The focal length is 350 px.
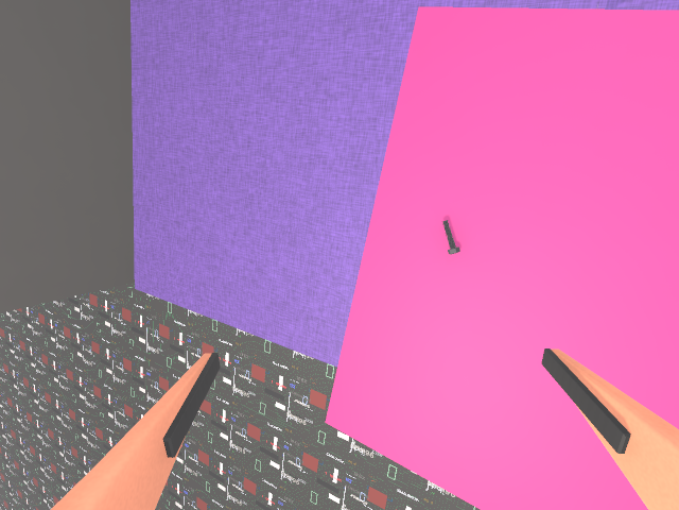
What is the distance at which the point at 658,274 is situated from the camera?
0.261 m

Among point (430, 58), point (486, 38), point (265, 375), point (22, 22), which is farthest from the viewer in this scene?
point (265, 375)

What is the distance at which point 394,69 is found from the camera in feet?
1.065

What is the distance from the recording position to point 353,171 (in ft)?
1.175

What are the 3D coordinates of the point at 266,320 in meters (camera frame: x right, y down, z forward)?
(-0.091, 0.082, 0.441)

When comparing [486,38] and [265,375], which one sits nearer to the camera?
[486,38]

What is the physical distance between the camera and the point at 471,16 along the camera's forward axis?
290 mm

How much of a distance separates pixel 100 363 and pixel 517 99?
2.665 meters

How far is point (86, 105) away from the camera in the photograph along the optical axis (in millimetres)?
490

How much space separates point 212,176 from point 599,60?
1.310 feet

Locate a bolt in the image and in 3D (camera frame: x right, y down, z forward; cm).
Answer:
(450, 238), at (10.0, -1.5, 31.9)

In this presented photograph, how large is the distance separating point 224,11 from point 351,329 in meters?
0.385

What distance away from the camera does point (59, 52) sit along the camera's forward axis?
0.451 meters

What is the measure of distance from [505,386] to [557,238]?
14.0 cm

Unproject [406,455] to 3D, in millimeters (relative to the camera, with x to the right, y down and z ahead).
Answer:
(73, 216, 380)

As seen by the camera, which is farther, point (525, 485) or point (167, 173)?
point (167, 173)

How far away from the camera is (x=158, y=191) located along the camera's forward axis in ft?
1.623

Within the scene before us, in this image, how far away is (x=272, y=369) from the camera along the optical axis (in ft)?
5.153
